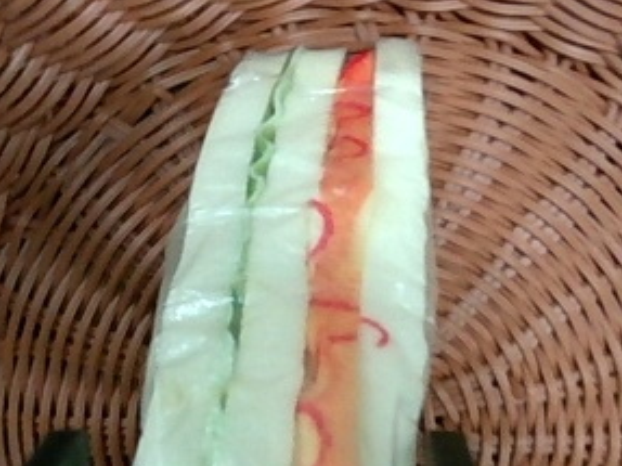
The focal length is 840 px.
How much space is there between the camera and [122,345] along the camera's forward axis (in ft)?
0.77

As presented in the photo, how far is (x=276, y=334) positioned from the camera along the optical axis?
0.493 ft

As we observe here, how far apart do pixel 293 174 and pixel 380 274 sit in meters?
0.03

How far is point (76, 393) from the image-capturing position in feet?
0.77

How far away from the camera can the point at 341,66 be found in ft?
0.67

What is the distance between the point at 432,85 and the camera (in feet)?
0.72

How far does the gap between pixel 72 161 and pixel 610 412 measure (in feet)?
0.53

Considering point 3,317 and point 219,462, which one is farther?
point 3,317

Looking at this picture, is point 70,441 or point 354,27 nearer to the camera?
point 70,441

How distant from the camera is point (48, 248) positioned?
229 mm

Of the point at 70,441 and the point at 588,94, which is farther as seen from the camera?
the point at 588,94

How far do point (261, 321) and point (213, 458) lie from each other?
27 mm

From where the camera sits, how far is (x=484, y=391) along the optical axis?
0.23m

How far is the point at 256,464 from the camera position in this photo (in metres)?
0.14

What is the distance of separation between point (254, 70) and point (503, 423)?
0.391ft

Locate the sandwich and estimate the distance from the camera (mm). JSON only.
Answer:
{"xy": [287, 404], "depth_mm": 141}

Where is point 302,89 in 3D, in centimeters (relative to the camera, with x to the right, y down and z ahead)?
(-0.2, -3.4, 20.0)

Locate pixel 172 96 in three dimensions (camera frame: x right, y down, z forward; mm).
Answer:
(-37, -37, 223)
